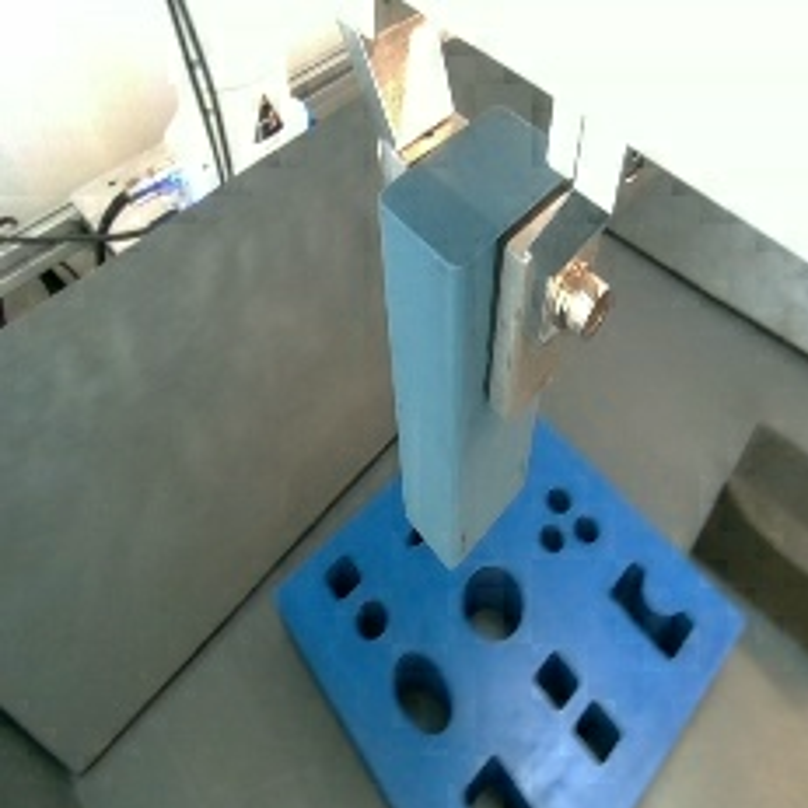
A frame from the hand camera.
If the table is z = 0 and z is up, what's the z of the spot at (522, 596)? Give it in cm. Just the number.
4.9

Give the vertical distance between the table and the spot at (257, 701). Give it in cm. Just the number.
0.0

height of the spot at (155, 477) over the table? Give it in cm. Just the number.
8.4

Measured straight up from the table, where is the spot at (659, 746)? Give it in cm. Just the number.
4.8

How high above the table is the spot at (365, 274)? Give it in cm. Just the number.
9.3

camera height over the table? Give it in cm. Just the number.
38.8

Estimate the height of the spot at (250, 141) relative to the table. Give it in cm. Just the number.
11.7

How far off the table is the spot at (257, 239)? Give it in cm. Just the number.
14.0

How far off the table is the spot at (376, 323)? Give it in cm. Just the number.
6.8

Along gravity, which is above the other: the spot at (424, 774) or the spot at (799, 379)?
spot at (424, 774)

